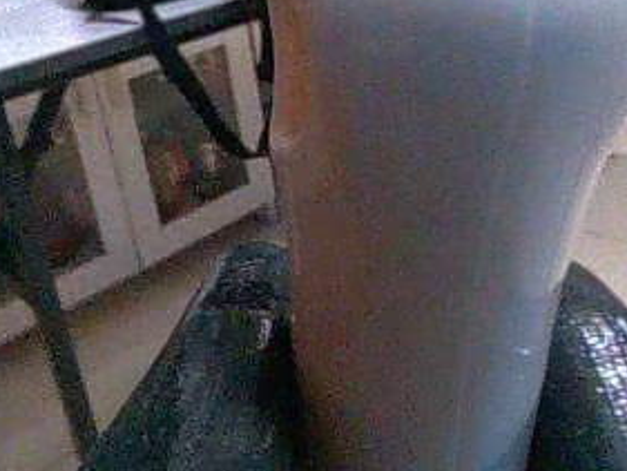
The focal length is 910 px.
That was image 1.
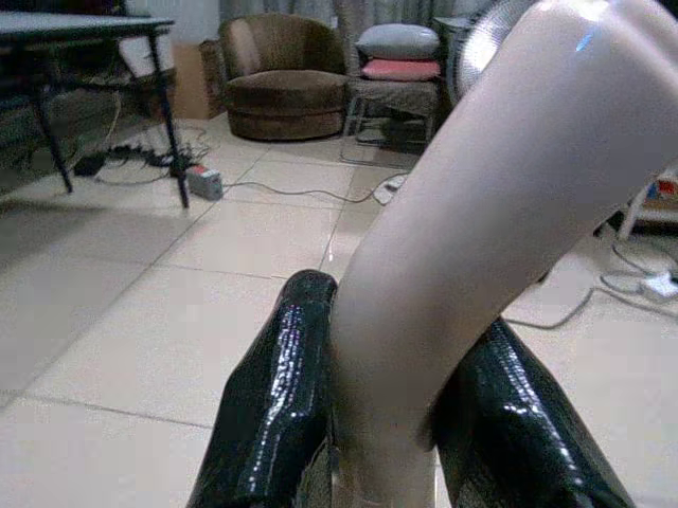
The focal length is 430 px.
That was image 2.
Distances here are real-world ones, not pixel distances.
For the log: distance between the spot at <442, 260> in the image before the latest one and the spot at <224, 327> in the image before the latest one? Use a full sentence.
distance from the spot at <442, 260> in the image before the latest one to the spot at <224, 327> in the image before the latest one is roughly 0.021 m
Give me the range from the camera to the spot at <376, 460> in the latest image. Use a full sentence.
The image puts the spot at <376, 460> in the latest image at a depth of 0.075 m.
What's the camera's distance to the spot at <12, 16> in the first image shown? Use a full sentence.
As far as I can tell, the spot at <12, 16> in the first image shown is 0.874 m from the camera.
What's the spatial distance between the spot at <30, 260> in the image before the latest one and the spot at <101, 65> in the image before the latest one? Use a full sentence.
Taking depth into account, the spot at <30, 260> in the image before the latest one and the spot at <101, 65> in the image before the latest one are 0.181 m apart.
